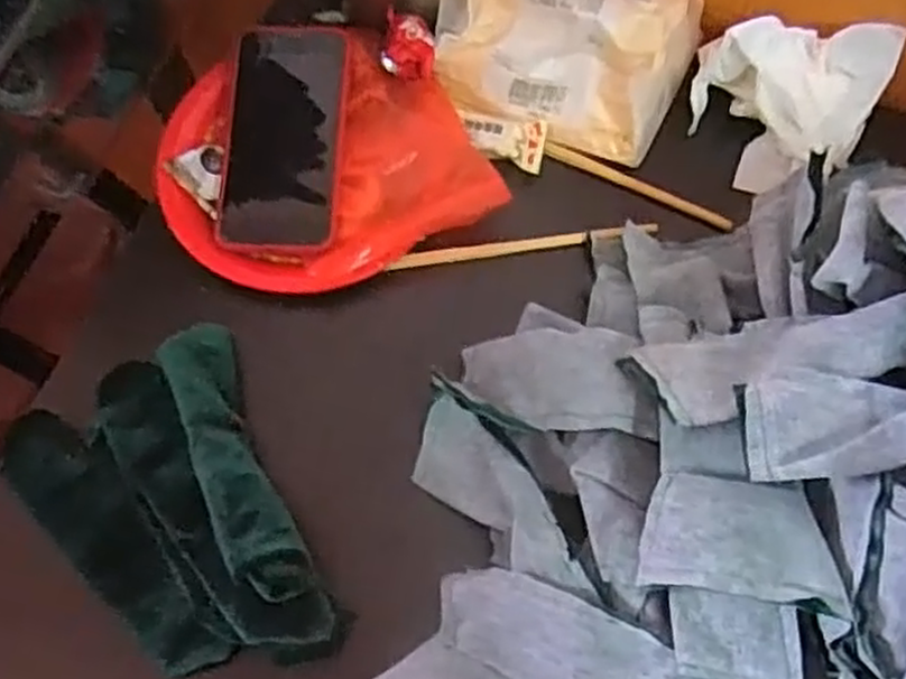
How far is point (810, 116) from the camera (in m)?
0.47
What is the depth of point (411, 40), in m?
0.49
